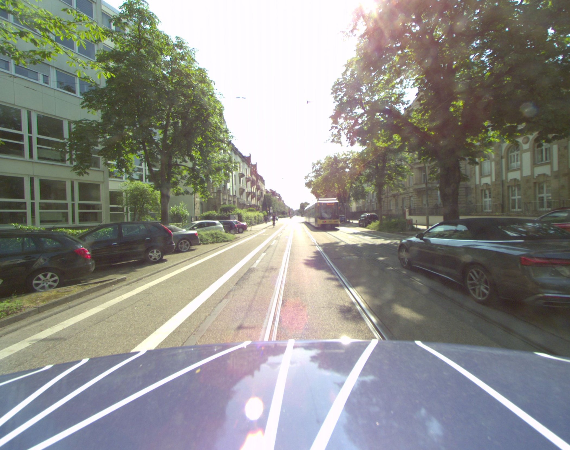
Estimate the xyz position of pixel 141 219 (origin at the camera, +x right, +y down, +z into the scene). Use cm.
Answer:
(-1231, -54, 2159)

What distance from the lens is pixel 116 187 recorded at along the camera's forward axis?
21.4 metres

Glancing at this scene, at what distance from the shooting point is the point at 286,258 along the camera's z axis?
9582mm

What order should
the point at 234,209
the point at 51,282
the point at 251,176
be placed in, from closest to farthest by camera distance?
1. the point at 51,282
2. the point at 234,209
3. the point at 251,176

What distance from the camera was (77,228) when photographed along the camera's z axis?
15.8 m

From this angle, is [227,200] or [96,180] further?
[227,200]

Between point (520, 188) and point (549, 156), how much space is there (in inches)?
138

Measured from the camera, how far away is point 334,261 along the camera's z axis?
8.84 metres

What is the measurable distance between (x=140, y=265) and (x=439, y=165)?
54.2 feet

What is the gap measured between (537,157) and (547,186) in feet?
8.09

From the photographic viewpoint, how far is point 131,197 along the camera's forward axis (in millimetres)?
19545

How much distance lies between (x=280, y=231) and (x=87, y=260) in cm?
2097

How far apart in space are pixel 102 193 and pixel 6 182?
490 centimetres

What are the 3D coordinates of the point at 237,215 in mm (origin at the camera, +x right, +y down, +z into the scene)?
(-5924, -1197, 31459)

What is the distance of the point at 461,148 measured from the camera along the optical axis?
12.7 meters

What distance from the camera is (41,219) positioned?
14716 mm

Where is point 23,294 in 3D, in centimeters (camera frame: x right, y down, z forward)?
(-578, 153, 568)

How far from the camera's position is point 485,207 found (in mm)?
24439

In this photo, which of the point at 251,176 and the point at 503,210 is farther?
the point at 251,176

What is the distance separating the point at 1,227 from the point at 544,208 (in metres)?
35.2

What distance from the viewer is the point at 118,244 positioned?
334 inches

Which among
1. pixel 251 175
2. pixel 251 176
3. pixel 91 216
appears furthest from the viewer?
pixel 251 175

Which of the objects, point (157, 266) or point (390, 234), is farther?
point (390, 234)
